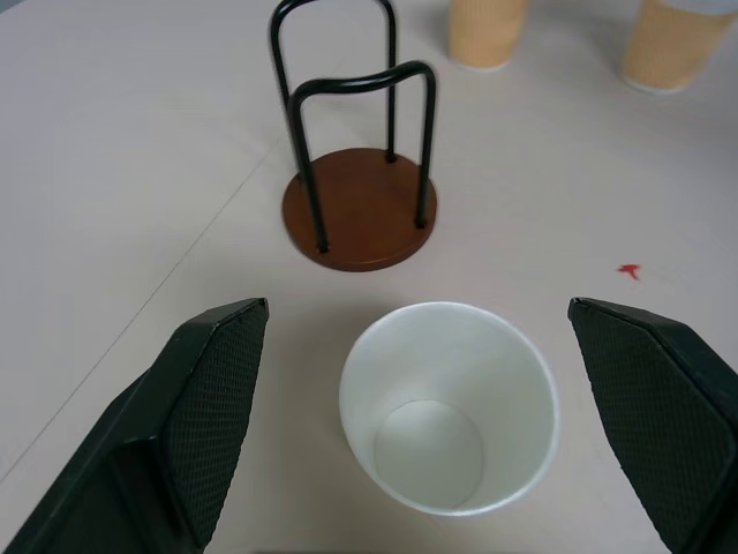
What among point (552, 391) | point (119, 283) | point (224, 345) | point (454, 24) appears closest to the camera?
point (224, 345)

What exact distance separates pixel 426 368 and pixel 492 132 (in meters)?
0.224

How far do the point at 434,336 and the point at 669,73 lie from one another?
1.061 ft

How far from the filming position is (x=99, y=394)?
0.835 ft

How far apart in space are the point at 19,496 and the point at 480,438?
0.769 feet

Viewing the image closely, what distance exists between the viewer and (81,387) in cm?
25.7

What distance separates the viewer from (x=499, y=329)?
174 millimetres

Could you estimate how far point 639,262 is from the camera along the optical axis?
28.2 centimetres

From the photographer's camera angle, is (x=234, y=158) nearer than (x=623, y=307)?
No

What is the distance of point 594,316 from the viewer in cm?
9.4

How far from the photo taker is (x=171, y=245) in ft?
1.012

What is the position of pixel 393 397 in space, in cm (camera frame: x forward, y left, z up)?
(22.4, -1.2, -5.9)

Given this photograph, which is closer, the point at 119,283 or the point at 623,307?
the point at 623,307

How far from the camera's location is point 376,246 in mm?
289

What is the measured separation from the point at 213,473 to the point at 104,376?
0.229 meters

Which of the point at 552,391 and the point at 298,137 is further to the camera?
the point at 298,137

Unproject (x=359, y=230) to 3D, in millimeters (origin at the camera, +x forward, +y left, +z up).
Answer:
(298, 7, 31)

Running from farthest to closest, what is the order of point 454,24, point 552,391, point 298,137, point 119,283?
point 454,24
point 119,283
point 298,137
point 552,391

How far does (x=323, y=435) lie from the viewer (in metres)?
0.231

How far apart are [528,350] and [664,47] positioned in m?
0.312

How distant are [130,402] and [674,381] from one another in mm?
80

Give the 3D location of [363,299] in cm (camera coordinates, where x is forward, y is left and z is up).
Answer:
(27.9, 0.3, -1.3)

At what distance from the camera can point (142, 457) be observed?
0.058 m
